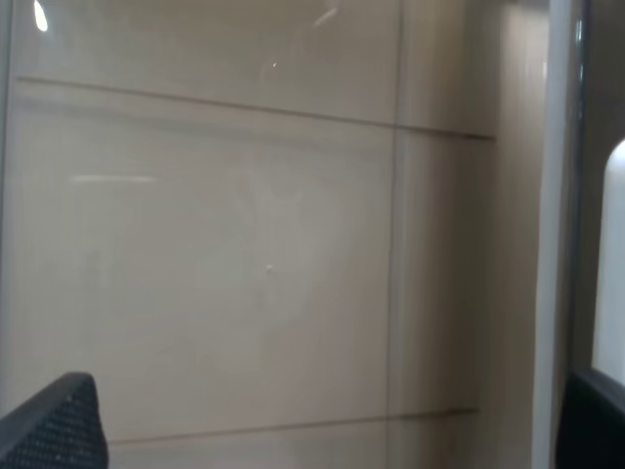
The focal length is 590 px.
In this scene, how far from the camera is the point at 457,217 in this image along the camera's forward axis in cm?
30.2

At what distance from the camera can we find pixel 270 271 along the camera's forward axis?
0.265m

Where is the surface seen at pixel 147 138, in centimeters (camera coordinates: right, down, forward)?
(-6.6, -3.9, 23.8)

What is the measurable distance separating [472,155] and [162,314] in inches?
6.64

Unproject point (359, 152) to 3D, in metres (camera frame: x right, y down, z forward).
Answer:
(0.021, -0.039, 0.277)

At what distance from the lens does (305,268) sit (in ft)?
0.891

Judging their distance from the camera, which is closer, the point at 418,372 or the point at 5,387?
the point at 5,387

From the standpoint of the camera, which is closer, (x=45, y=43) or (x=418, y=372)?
(x=45, y=43)

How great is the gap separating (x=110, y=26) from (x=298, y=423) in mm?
187

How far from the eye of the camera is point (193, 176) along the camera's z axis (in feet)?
0.811

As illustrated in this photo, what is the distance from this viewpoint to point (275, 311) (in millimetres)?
268

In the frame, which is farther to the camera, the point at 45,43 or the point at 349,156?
the point at 349,156

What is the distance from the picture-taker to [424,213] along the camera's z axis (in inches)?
11.58

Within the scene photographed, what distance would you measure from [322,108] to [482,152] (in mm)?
90

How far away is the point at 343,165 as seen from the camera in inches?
10.80

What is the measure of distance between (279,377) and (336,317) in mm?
38

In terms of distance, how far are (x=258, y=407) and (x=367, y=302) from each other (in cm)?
7.0

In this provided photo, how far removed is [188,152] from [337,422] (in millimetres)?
144

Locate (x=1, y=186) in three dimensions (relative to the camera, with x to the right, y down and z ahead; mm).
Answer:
(-115, -18, 220)

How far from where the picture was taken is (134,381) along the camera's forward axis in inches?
9.67

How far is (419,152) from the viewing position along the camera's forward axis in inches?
11.41
